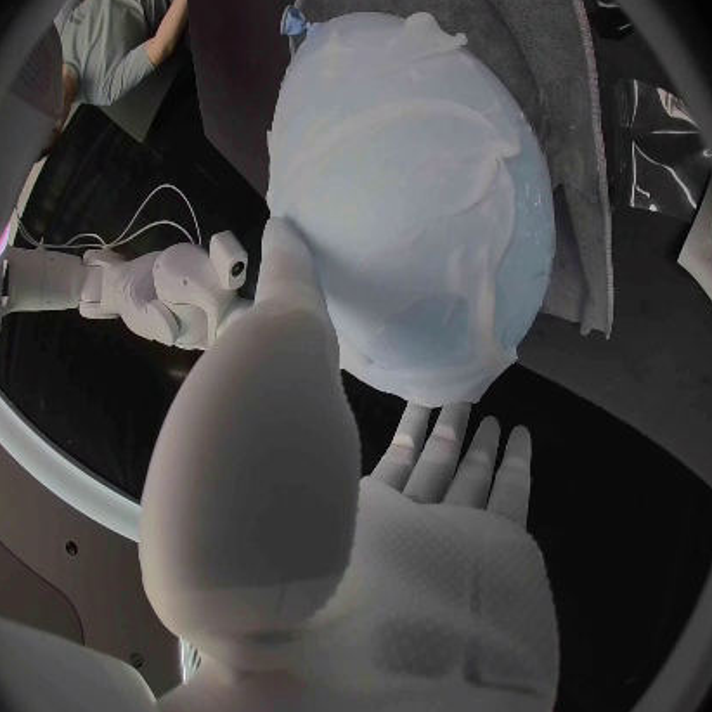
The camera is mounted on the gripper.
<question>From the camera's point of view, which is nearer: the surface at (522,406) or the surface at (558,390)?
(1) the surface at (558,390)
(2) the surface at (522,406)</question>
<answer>1</answer>
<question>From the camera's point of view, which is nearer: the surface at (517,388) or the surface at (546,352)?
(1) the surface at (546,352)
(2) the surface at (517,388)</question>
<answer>1</answer>
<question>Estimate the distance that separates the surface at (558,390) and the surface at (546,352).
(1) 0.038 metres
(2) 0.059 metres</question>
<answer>2</answer>
